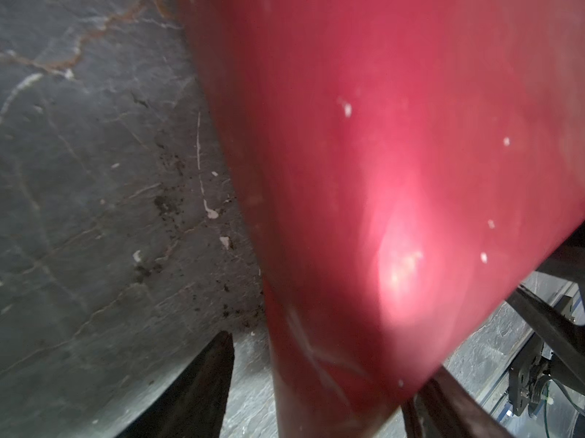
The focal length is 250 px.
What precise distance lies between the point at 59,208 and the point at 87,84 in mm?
37

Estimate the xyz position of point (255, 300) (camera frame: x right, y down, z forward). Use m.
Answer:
(-0.017, 0.035, 0.118)

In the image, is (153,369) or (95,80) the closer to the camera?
(95,80)

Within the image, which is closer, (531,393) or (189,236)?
(189,236)

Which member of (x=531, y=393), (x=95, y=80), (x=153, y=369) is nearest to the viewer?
(x=95, y=80)

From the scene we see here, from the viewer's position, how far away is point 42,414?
0.09 meters

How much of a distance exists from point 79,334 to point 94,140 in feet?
0.20

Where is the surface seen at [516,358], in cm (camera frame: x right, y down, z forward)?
(28.0, 16.3, 28.7)

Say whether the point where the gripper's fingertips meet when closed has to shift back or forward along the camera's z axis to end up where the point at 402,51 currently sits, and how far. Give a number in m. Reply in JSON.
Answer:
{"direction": "back", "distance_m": 0.051}

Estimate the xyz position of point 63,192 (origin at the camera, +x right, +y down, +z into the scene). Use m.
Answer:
(-0.071, -0.008, 0.084)

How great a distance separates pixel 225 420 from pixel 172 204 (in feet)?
0.31

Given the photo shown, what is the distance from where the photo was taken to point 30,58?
76 millimetres

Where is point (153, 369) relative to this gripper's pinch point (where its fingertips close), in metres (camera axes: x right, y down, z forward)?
(-0.061, 0.008, 0.007)

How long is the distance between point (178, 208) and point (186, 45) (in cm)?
5.6

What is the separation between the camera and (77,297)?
89 millimetres

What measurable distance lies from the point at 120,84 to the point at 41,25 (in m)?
0.02

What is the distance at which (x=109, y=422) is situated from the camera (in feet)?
0.32

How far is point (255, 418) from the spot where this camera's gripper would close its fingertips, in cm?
6.0

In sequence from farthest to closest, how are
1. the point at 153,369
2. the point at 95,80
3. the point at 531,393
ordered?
the point at 531,393, the point at 153,369, the point at 95,80

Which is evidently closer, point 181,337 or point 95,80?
point 95,80

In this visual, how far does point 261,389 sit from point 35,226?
0.355 feet

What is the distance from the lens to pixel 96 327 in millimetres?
93

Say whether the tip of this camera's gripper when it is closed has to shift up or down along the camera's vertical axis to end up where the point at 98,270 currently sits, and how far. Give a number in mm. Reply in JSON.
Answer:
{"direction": "up", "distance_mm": 31}

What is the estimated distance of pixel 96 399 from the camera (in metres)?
0.10

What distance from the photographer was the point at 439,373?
0.213 feet

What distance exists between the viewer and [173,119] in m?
0.09

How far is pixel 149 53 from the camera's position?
0.286ft
